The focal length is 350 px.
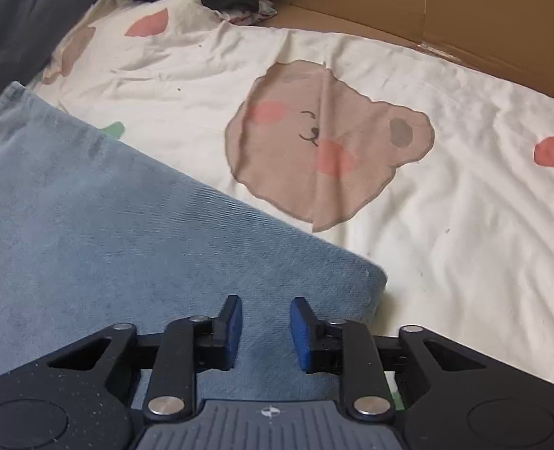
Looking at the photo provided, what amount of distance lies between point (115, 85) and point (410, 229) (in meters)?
0.411

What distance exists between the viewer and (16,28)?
1.478 feet

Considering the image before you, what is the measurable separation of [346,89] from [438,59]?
143 mm

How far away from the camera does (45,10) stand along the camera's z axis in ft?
1.524

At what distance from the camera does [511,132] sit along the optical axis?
0.848ft

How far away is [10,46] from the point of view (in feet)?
1.518

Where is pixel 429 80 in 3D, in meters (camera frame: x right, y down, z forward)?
(0.163, -0.152, 0.321)

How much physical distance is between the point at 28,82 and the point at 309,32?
0.569 meters

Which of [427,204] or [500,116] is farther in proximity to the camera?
[500,116]

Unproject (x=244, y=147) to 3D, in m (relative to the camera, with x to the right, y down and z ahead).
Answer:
(-0.027, -0.066, 0.290)

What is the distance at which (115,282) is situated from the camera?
0.676 feet

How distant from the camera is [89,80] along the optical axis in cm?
43.3

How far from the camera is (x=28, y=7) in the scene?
444 mm

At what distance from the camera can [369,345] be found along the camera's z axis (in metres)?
0.083

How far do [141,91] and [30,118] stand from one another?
5.75 inches

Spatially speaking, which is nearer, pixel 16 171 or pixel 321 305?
pixel 321 305

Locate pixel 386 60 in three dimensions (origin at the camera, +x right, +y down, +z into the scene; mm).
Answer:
(127, -188, 355)

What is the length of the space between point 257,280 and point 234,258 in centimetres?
2.1

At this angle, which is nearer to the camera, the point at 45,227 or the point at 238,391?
the point at 238,391

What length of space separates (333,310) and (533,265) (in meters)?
0.141

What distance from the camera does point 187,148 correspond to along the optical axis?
30.7 centimetres

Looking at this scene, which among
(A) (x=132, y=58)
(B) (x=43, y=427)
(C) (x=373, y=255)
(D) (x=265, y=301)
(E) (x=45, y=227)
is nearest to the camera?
(B) (x=43, y=427)

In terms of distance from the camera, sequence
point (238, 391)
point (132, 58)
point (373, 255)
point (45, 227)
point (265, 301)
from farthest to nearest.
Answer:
point (132, 58) > point (45, 227) > point (373, 255) > point (265, 301) > point (238, 391)
